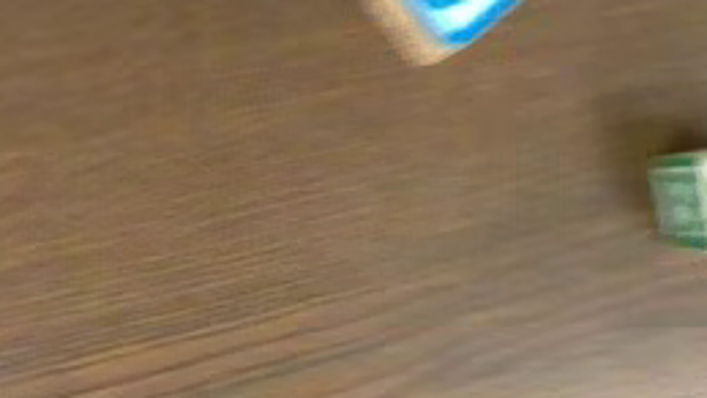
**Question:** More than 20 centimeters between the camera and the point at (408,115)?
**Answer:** Yep

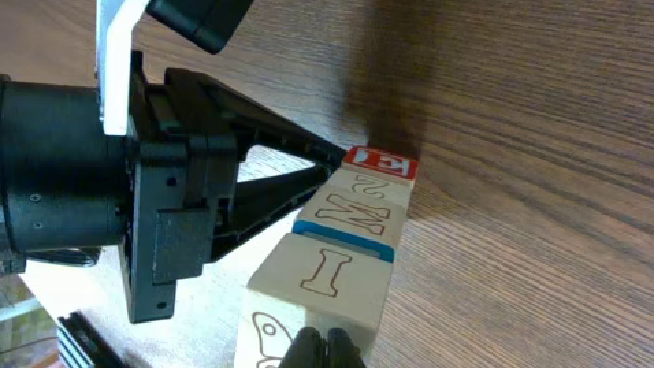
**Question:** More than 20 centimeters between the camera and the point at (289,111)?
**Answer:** Yep

